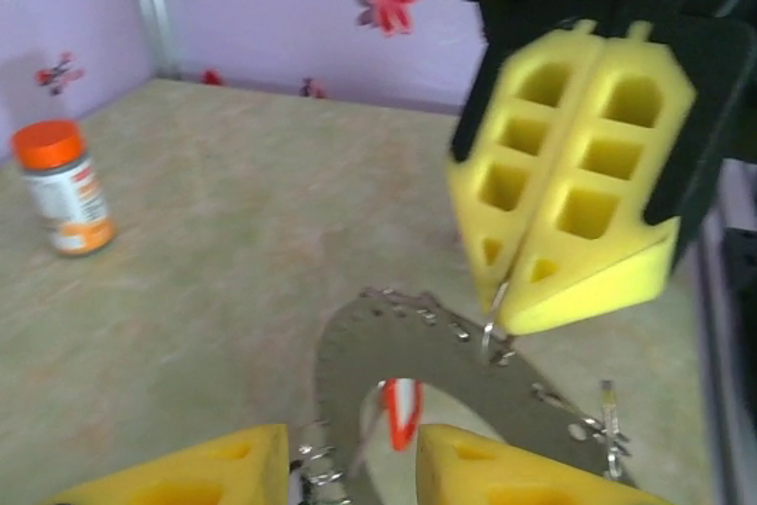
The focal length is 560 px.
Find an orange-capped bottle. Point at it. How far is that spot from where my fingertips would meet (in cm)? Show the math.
Where the fingertips would meet: at (350, 416), depth ≈ 9.5 cm
Orange-capped bottle: at (67, 185), depth ≈ 44.9 cm
Forward = object depth − fingertip depth = 44.9 − 9.5 = 35.4 cm
Right of the fingertips ≈ -22.5 cm
Down from the fingertips ≈ -7.5 cm
Distance = √(forward² + right² + down²) = √(35.4² + (-22.5)² + (-7.5)²) = 42.6 cm
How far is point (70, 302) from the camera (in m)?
0.44
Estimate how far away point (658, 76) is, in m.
0.11
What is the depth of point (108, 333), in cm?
41.4
